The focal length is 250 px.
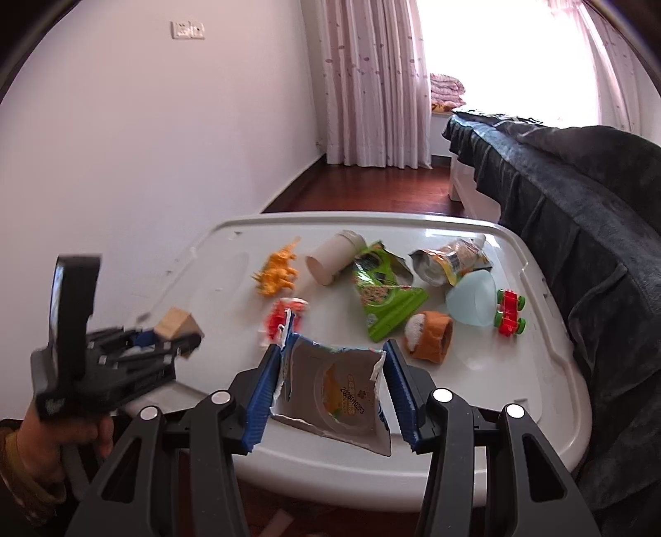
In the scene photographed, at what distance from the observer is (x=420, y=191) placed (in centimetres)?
142.1

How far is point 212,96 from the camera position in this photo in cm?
67.1

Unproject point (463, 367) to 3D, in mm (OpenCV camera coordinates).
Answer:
(135, 83, 229)

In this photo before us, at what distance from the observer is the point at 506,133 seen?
518 mm

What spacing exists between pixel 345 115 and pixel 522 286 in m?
1.79

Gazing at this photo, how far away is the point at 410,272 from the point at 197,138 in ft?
2.74

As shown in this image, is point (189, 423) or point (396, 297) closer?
point (189, 423)

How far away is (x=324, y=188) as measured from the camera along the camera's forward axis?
5.114 feet

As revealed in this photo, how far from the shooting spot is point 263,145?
108.5cm

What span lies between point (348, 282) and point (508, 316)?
0.701ft

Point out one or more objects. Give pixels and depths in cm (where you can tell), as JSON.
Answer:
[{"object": "dark blanket", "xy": [578, 207]}, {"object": "pale blue bowl", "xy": [473, 300], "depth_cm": 24.7}, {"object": "green wrapper", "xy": [384, 298], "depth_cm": 27.5}]

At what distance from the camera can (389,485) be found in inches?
6.04

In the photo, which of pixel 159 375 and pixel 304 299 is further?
pixel 304 299

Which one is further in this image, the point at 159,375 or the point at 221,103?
the point at 221,103

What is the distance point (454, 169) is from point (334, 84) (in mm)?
1095

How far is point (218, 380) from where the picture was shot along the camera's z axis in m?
0.25

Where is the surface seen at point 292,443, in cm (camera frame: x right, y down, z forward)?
(-3.6, 13.9, 19.3)

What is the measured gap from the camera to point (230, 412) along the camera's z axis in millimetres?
70
